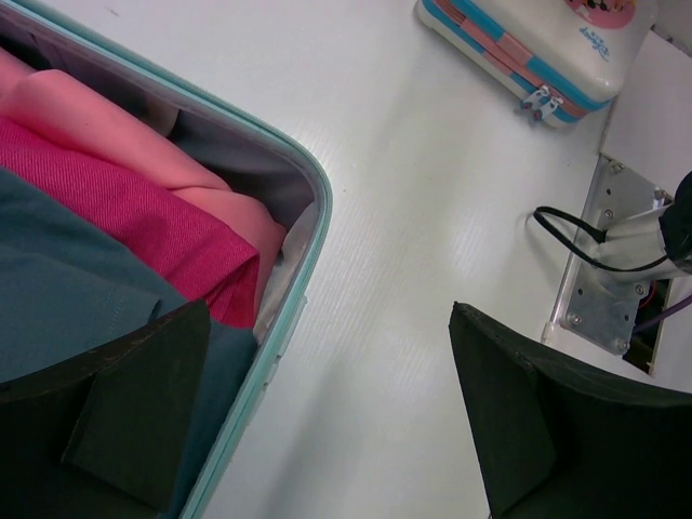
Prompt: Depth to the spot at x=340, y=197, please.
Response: Its depth is about 0.379 metres.

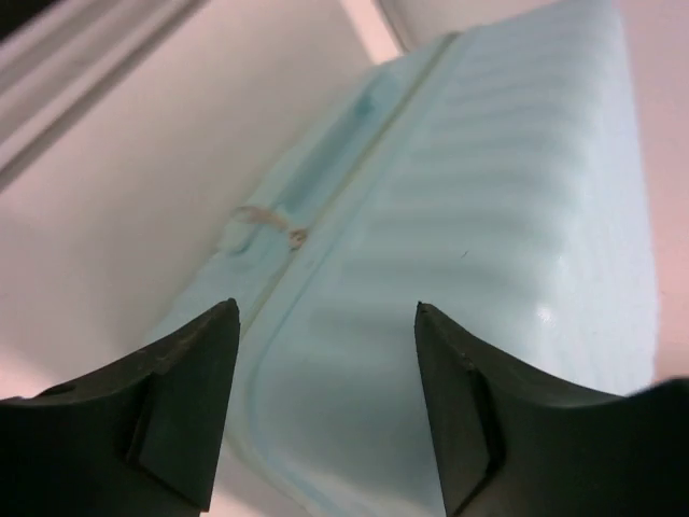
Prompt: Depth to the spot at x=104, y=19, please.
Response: Its depth is about 0.278 metres.

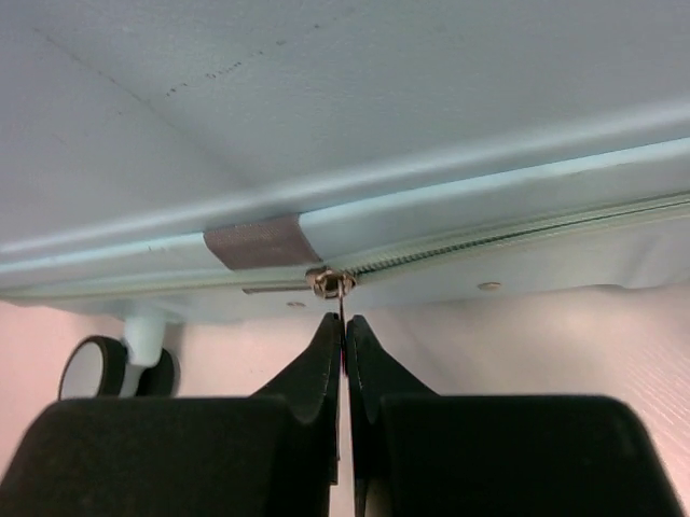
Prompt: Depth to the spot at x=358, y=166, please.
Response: Its depth is about 0.084 metres.

